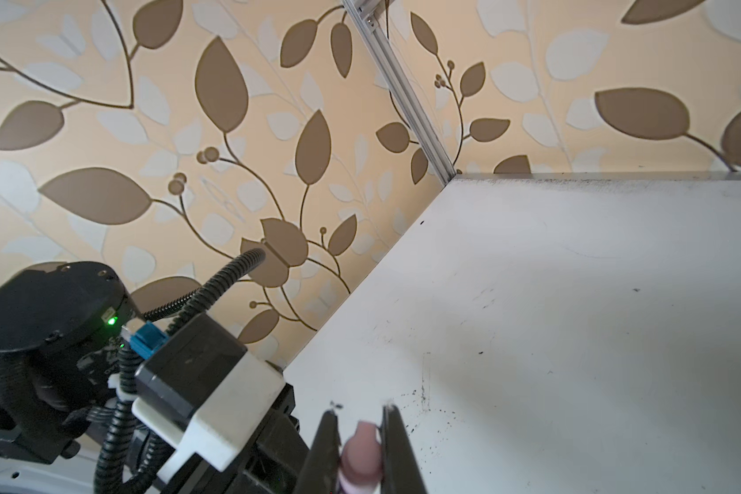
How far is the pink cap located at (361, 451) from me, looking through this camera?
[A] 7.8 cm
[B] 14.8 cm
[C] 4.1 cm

[A]

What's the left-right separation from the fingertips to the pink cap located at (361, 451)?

Right: 0.2 cm

